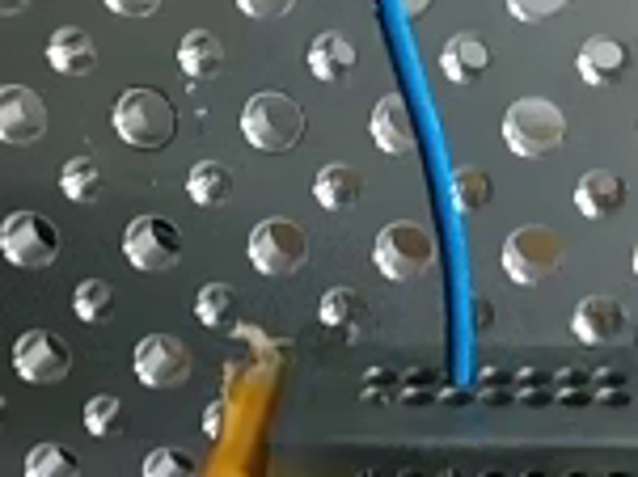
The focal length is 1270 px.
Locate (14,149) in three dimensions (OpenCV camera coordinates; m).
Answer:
(-0.047, -0.014, 0.206)

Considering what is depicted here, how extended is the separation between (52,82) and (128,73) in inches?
0.48

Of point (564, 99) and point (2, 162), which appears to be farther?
point (2, 162)

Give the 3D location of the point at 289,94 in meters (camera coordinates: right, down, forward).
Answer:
(-0.004, -0.022, 0.194)

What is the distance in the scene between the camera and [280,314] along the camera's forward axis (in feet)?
0.669

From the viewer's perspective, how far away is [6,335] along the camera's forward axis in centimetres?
21.5

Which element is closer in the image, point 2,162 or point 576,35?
point 576,35

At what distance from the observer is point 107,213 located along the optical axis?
20.5 cm

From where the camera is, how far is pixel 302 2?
0.620 ft

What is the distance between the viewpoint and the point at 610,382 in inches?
5.02

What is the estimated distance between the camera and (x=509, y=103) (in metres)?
0.186

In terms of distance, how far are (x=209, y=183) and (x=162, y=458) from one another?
0.159ft

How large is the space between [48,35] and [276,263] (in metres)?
0.049

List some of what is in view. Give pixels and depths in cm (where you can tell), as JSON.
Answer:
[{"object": "connector", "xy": [496, 428], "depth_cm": 12.5}, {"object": "blue cable", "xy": [407, 61]}]

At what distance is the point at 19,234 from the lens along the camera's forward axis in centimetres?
21.3

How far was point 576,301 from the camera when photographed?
0.192m

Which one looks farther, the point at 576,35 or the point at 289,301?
the point at 289,301

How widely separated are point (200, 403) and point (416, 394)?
8.5cm
